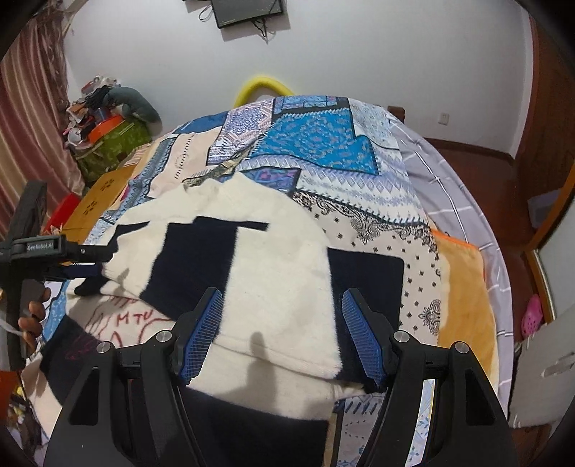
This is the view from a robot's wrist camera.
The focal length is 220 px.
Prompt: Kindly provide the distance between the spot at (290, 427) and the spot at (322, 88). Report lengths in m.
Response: 1.525 metres.

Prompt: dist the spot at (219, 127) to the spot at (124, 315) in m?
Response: 0.631 metres.

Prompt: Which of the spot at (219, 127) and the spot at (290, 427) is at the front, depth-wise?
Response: The spot at (290, 427).

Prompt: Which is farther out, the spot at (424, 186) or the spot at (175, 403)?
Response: The spot at (424, 186).

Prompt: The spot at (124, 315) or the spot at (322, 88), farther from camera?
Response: The spot at (322, 88).

